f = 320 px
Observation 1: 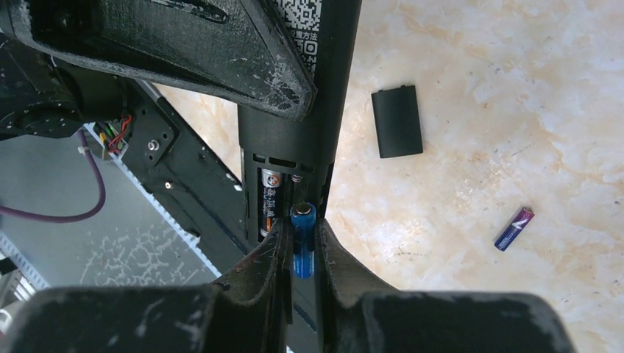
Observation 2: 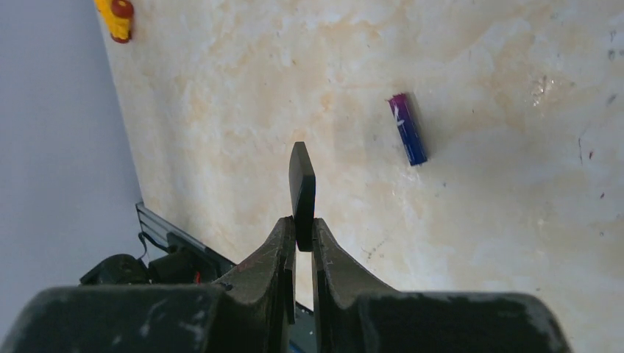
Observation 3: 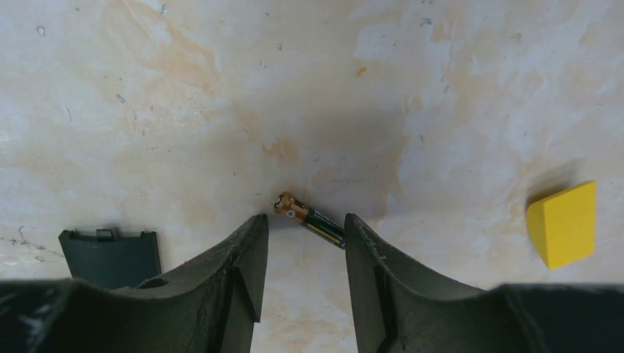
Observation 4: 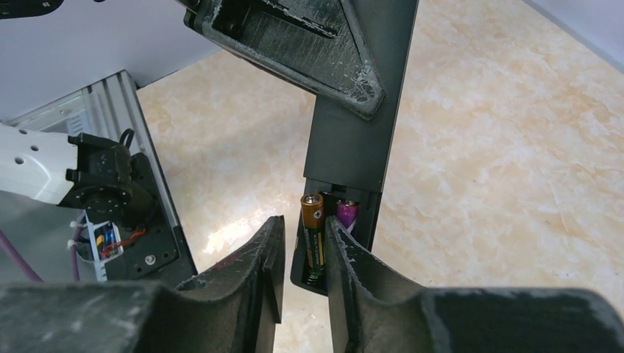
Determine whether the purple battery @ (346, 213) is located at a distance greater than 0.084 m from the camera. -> Yes.
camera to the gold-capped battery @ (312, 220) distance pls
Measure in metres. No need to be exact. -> The gold-capped battery @ (312, 220) sits about 0.15 m away.
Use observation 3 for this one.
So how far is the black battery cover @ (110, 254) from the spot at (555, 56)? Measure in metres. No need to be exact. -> Around 0.21 m, point to point.
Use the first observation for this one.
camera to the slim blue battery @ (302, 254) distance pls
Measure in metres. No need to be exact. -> Maybe 0.13 m.
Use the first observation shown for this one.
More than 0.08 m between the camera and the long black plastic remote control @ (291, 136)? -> Yes.
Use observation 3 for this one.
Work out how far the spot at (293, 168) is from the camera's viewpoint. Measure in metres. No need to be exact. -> The depth is 0.14 m.
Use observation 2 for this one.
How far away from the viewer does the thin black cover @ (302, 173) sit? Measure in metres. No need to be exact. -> Estimated at 0.14 m.
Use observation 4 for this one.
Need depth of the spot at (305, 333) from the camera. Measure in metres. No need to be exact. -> Maybe 0.39 m.
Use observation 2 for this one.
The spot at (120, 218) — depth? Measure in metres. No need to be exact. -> Approximately 0.73 m.
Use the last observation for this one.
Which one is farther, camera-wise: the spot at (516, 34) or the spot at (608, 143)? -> The spot at (516, 34) is deeper.
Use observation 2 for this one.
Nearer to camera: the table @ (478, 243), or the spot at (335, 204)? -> The table @ (478, 243), it seems.
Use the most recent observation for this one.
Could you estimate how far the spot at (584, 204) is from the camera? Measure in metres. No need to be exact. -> Approximately 0.41 m.
